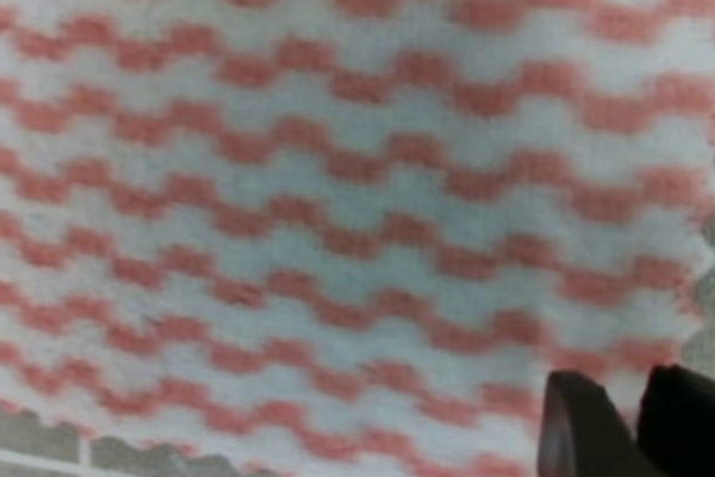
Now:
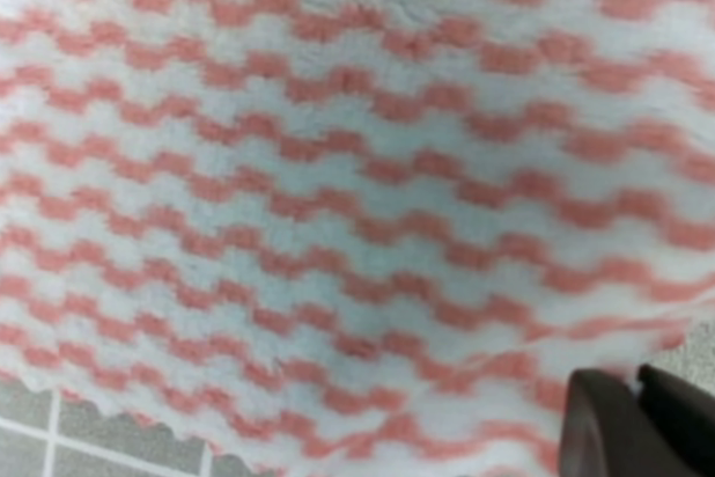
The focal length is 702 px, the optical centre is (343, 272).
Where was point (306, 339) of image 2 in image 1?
[178, 290]
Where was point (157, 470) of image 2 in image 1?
[29, 464]
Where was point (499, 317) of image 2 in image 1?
[400, 238]
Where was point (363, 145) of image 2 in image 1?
[218, 41]
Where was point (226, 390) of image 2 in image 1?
[93, 361]
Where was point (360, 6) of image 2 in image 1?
out of view
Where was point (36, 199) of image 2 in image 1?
out of view
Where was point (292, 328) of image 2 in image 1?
[161, 278]
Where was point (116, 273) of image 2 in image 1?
out of view
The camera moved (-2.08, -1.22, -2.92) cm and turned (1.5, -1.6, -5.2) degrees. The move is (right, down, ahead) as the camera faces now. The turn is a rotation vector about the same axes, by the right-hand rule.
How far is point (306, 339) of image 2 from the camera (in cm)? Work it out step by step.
Match in image 1: (178, 290)
Lens distortion: small
Without the rotation = (178, 290) rotated by (-1.5, 1.6, 5.2) degrees = (197, 294)
Shift in x = 197 - 306 = -109 px
Pixels from centre = 197 - 343 = -146 px
Depth = (focal length * move right - pixels from centre * move ahead) / shift = (702 * (-2.08) - (-146) * (-2.92)) / (-109) = (-1460.16 - 426.32) / (-109) = -1886.48 / (-109) = 17.3 cm
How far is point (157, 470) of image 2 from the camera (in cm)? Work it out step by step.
Match in image 1: (29, 464)
Lens distortion: small
Without the rotation = (29, 464) rotated by (-1.5, 1.6, 5.2) degrees = (33, 453)
Shift in x = 33 - 157 = -124 px
Pixels from centre = 33 - 343 = -310 px
Depth = (focal length * move right - pixels from centre * move ahead) / shift = (702 * (-2.08) - (-310) * (-2.92)) / (-124) = (-1460.16 - 905.2) / (-124) = -2365.36 / (-124) = 19.1 cm
